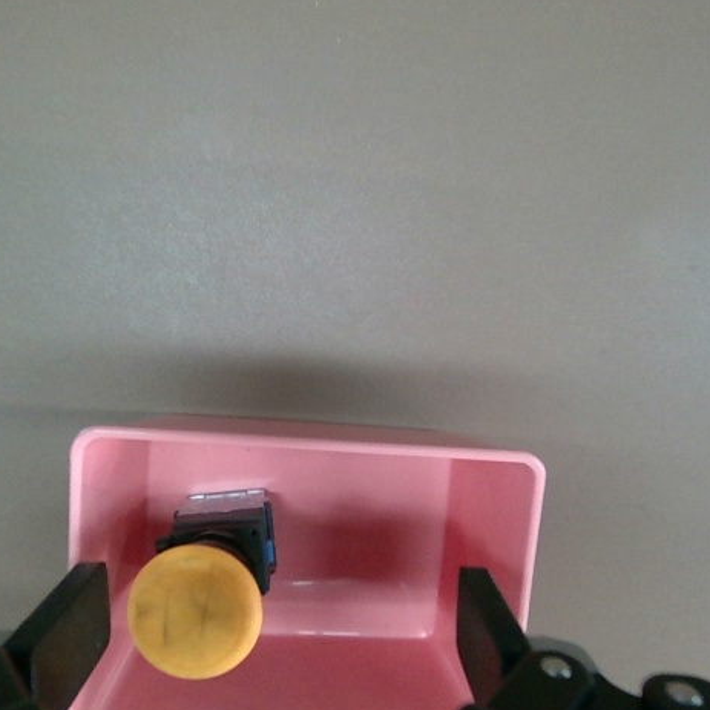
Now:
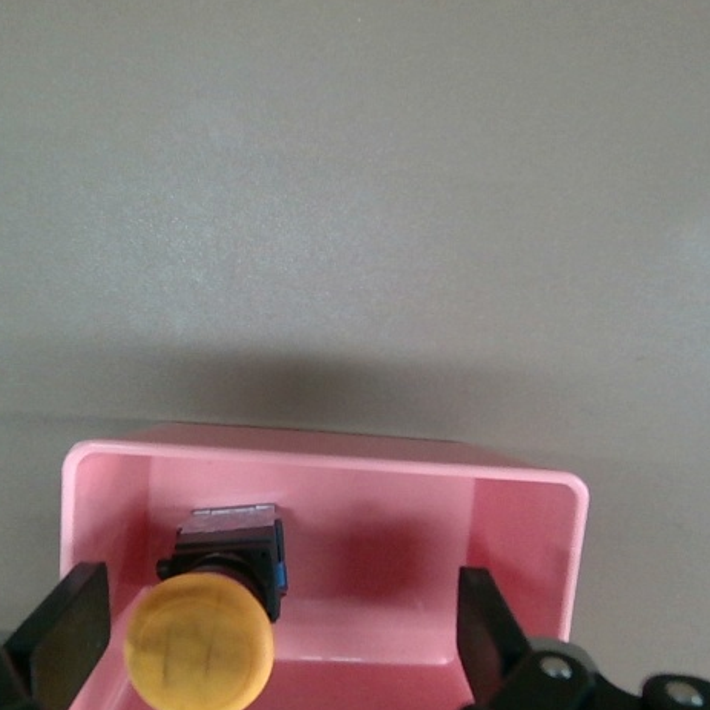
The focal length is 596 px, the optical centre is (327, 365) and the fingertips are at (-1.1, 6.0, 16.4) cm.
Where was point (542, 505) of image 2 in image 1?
[506, 483]
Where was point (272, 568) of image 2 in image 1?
[261, 545]
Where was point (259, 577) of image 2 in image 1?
[250, 553]
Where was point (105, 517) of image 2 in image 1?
[108, 500]
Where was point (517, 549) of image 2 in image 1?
[486, 526]
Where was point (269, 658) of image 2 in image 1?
[258, 620]
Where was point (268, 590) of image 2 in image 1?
[258, 565]
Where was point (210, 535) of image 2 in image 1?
[205, 516]
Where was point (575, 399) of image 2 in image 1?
[544, 390]
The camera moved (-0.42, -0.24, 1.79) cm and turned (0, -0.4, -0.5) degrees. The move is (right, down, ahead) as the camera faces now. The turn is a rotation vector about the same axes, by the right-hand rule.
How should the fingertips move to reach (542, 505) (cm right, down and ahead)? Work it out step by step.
Match in image 1: (506, 483)
Lens distortion: small
Corrected for the turn = (506, 483) rotated by (0, 0.4, 0.5) degrees = (510, 485)
Disparity in x = 510 - 542 = -32 px
Pixels from centre = 510 - 327 = 183 px
Depth = (focal length × move right - pixels from centre × move ahead) / disparity = (596 × (-0.42) - 183 × 1.79) / (-32) = (-250.32 - 327.57) / (-32) = -577.89 / (-32) = 18.1 cm
Right of the camera = (x - centre x) × depth / focal length = (542 - 327) × 18.1 / 596 = 6.5 cm
Down from the camera = (y - centre y) × depth / focal length = (505 - 365) × 18.1 / 596 = 4.3 cm
Offset = (right, down, depth) - fingertips = (6.5, 4.3, 18.1) - (-1.1, 6.0, 16.4) = (7.6, -1.7, 1.7) cm
Between the fingers? no
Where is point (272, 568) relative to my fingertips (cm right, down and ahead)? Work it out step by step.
Match in image 1: (261, 545)
Lens distortion: small
Corrected for the turn = (261, 545) rotated by (0, 0.4, 0.5) degrees = (264, 544)
Disparity in y = 544 - 568 = -24 px
Pixels from centre = 544 - 365 = 179 px
Depth = (focal length × move down - pixels from centre × move ahead) / disparity = (596 × (-0.24) - 179 × 1.79) / (-24) = (-143.04 - 320.41) / (-24) = -463.45 / (-24) = 19.3 cm
Right of the camera = (x - centre x) × depth / focal length = (272 - 327) × 19.3 / 596 = -1.8 cm
Down from the camera = (y - centre y) × depth / focal length = (568 - 365) × 19.3 / 596 = 6.6 cm
Offset = (right, down, depth) - fingertips = (-1.8, 6.6, 19.3) - (-1.1, 6.0, 16.4) = (-0.7, 0.6, 2.9) cm
Between the fingers? no
